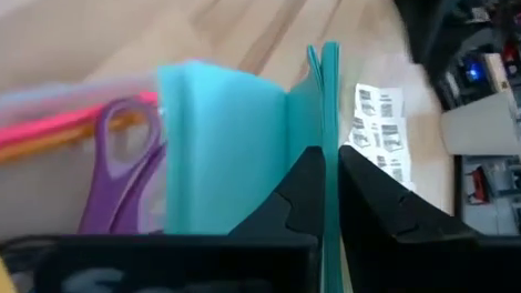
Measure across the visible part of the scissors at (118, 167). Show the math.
Physical size ≈ 3.3 cm
Endpoints: (94, 164), (152, 173)
Size in the image = √((152 − 94)² + (173 − 164)²) = 59 px
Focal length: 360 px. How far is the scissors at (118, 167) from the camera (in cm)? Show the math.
Depth = focal length × physical size ÷ size in the image = 360 × 3.3 ÷ 59 = 20.1 cm
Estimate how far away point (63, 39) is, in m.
0.20
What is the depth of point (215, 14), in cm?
30.5
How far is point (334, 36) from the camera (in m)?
0.48
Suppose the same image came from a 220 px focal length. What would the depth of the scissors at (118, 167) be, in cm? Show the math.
Depth = focal length × physical size ÷ size in the image = 220 × 3.3 ÷ 59 = 12.3 cm
